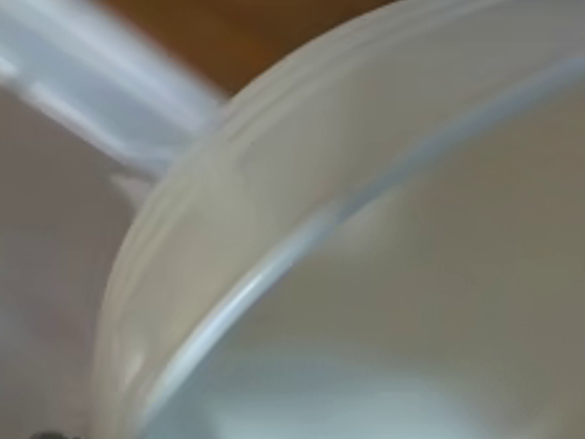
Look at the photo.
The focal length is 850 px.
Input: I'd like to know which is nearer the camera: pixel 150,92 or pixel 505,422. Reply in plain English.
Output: That's pixel 505,422.
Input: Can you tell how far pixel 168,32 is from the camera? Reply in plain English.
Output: Close to 31.5 centimeters.
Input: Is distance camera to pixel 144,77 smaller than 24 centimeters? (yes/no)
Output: No.
